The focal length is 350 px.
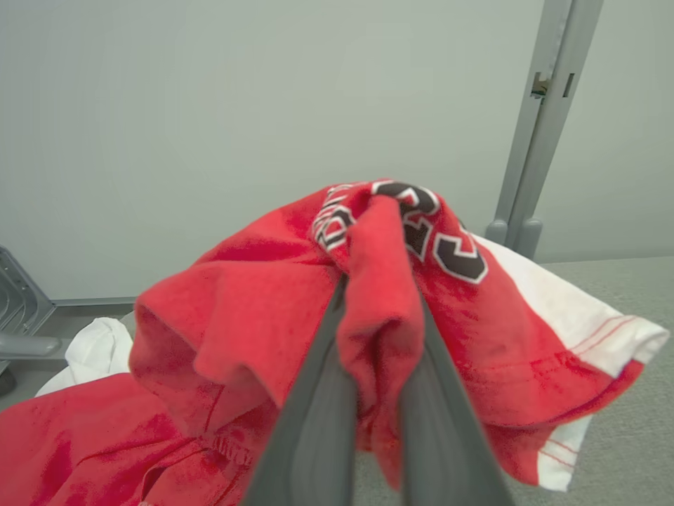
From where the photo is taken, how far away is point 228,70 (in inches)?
19.12

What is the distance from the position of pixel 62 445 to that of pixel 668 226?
91.9cm

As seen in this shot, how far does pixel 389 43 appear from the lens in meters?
0.447

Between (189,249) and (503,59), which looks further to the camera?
(189,249)

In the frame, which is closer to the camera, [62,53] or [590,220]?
[62,53]

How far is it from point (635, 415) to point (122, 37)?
2.256ft

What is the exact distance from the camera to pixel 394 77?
1.556 ft

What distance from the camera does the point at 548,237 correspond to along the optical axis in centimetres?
64.1

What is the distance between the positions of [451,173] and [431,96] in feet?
0.437

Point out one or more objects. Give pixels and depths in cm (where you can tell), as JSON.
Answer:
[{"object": "white cloth", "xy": [95, 345], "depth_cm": 31.1}, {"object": "garment", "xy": [233, 330]}, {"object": "grey metal post", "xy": [540, 140], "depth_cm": 52.3}]

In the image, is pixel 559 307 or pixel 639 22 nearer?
pixel 559 307

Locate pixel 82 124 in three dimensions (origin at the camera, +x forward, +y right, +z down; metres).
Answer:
(0.552, -0.398, -0.201)

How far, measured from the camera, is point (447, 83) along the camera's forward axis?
1.554 ft

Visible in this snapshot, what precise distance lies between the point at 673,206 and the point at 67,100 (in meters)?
1.049

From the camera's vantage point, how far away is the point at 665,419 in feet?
0.709

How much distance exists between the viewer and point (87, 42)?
0.472 metres

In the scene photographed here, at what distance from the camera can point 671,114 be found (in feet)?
1.553

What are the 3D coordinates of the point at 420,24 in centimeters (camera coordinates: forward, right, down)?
(43.0, 11.0, -29.9)
